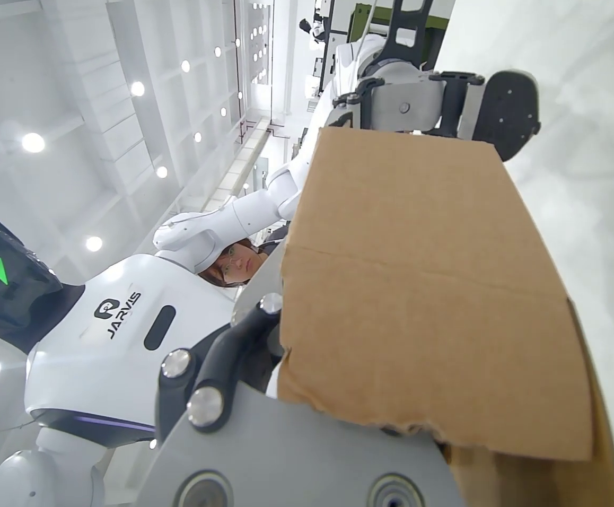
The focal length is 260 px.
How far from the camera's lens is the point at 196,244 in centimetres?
56.6

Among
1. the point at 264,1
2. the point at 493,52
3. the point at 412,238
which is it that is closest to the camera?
the point at 412,238

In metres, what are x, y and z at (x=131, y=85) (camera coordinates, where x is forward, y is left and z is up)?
(3.955, 3.010, 2.854)

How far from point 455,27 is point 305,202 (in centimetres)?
57.4

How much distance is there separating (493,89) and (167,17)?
6037 mm

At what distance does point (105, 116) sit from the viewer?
11.809 feet

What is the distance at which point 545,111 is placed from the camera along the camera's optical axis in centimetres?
22.6

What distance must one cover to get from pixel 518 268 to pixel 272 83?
7.619 metres

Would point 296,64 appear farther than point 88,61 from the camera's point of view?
Yes

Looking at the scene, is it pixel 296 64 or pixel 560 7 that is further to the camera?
pixel 296 64

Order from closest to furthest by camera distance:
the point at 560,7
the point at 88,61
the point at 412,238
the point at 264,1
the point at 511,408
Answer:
the point at 511,408 → the point at 412,238 → the point at 560,7 → the point at 88,61 → the point at 264,1

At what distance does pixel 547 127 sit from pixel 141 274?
23.14 inches

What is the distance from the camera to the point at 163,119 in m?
4.316

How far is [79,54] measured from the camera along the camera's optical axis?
3024 millimetres

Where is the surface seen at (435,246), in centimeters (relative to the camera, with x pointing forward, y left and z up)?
(7.5, -3.9, 0.2)

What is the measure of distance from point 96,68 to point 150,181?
1.881 meters

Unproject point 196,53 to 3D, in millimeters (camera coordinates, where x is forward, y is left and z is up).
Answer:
(4686, 2268, 4080)

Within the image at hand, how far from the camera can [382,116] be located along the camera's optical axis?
195 mm

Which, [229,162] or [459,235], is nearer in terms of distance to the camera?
[459,235]

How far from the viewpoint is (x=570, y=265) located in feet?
0.668

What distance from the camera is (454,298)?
6.7 centimetres

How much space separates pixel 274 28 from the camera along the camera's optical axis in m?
5.390

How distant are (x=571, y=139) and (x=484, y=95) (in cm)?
13.3
